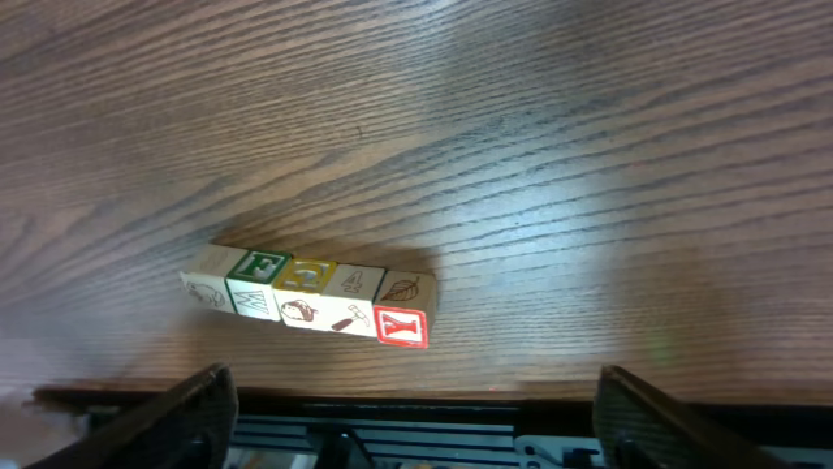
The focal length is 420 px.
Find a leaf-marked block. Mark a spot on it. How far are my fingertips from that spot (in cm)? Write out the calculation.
Where the fingertips would meet: pixel (411, 388), depth ≈ 9.5 cm
Leaf-marked block: pixel (406, 297), depth ≈ 23.3 cm
Forward = object depth - fingertip depth = 23.3 - 9.5 = 13.8 cm
Right of the fingertips ≈ -0.3 cm
Down from the fingertips ≈ 0.1 cm
Straight-line distance = √(forward² + right² + down²) = √(13.8² + (-0.3)² + 0.1²) = 13.8 cm
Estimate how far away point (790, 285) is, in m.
0.199
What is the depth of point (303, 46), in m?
0.186
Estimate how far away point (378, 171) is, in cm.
21.5
